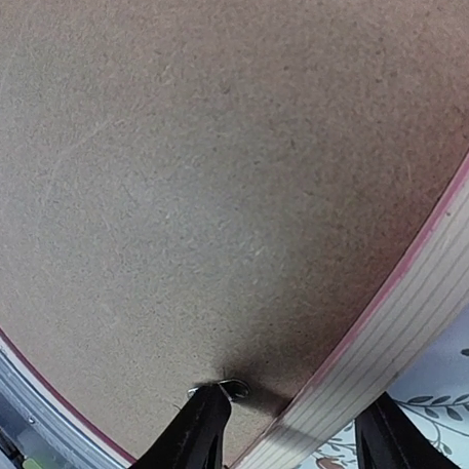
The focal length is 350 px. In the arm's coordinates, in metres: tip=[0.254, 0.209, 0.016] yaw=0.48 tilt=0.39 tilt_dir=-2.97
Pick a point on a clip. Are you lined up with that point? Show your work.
Clip: pixel (240, 389)
Where the gripper would land: (287, 399)
Error right in the picture ~ -0.015 m
Error up in the picture ~ -0.001 m
Picture right, in the arm's axes = (cos(yaw), sin(yaw)) = (cos(0.48), sin(0.48)) = (0.887, 0.462)
Picture up, in the arm's axes = (-sin(yaw), cos(yaw)) = (-0.462, 0.887)
Move = error right * picture right + error up * picture up = -0.015 * (0.887, 0.462) + (-0.001) * (-0.462, 0.887) = (-0.013, -0.008) m
Goal = tip + move = (0.254, 0.209) + (-0.013, -0.008) = (0.241, 0.201) m
Distance to move = sqrt((-0.013)**2 + (-0.008)**2) = 0.015 m
Lined up (within 0.02 m)? 0.015 < 0.02, so yes
